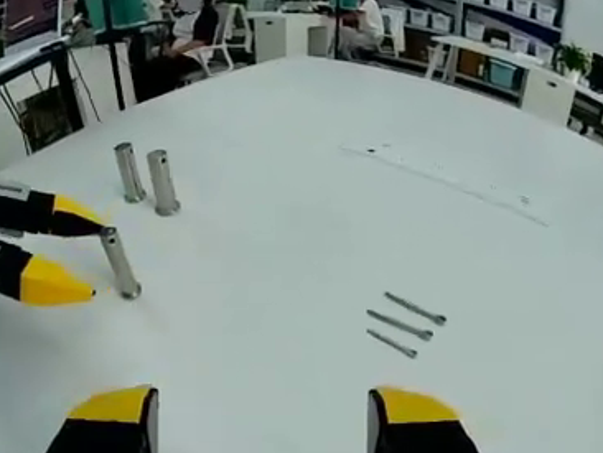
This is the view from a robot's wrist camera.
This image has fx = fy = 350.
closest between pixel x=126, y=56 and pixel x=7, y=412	pixel x=7, y=412
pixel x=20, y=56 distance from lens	41.1 centimeters
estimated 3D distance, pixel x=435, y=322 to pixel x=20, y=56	71.2 centimeters
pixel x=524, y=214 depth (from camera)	36.5 centimeters
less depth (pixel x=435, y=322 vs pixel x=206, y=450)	pixel x=206, y=450
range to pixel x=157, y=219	32.2 centimeters
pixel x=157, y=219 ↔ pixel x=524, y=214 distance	41.8 centimeters
